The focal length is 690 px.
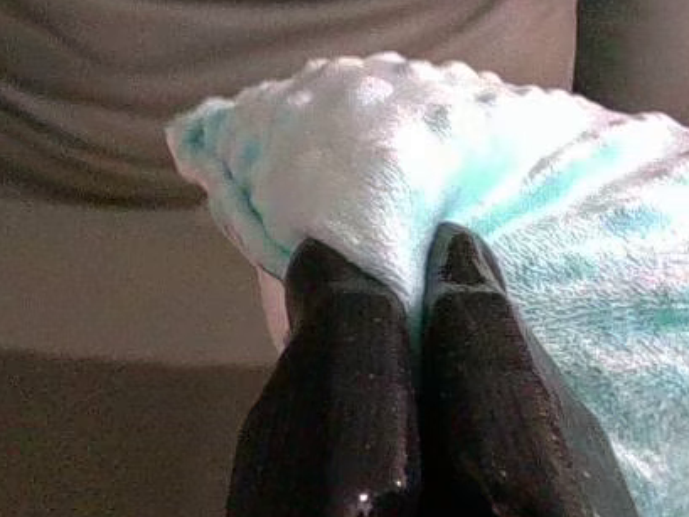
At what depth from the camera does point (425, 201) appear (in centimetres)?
9.5

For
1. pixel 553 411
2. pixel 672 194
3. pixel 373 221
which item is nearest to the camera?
pixel 553 411

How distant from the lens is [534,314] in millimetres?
103

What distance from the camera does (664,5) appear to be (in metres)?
0.557

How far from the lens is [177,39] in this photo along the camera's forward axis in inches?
15.41

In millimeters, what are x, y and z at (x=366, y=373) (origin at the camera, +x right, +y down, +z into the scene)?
(2, 11, 65)

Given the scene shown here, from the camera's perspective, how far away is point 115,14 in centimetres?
37.5

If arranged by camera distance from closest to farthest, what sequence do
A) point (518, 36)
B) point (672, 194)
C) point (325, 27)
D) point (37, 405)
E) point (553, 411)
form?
point (553, 411)
point (672, 194)
point (37, 405)
point (325, 27)
point (518, 36)

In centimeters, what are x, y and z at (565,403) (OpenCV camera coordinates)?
(2.1, 1.4, 6.6)

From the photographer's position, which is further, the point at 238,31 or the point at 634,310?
the point at 238,31

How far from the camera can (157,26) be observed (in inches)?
15.13

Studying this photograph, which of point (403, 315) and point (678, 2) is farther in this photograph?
point (678, 2)

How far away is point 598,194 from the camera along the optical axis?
128mm

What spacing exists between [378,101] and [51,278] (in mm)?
331

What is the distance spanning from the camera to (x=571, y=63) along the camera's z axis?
56.8 cm

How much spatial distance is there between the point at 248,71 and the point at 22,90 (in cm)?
13.1

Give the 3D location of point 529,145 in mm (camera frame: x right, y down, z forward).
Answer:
(36, -22, 133)

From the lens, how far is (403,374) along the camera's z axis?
0.067m

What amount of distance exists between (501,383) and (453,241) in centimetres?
2.8

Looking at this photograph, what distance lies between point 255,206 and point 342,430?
0.065 metres

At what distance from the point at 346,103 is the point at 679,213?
64mm

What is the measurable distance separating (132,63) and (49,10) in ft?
0.167

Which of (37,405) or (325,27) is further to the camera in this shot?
(325,27)
